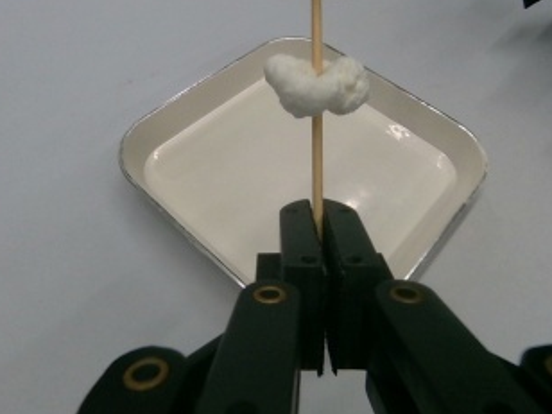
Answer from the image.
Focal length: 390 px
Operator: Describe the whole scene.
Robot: A black gripper holds a thin wooden stick with a lump of white, fluffy material on it. Behind it, a shallow cream tray with rounded corners and a shiny rim rests on a plain pale grey surface.
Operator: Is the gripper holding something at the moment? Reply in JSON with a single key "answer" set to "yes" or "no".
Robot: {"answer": "yes"}
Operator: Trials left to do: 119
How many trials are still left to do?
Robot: There are 119 trials left to do.
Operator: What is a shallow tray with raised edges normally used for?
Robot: Holding or carrying items
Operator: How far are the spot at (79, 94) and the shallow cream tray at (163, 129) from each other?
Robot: 6.8 cm
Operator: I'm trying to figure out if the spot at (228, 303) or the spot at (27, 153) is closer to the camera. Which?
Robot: the spot at (228, 303)
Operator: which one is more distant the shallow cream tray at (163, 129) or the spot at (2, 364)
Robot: the shallow cream tray at (163, 129)
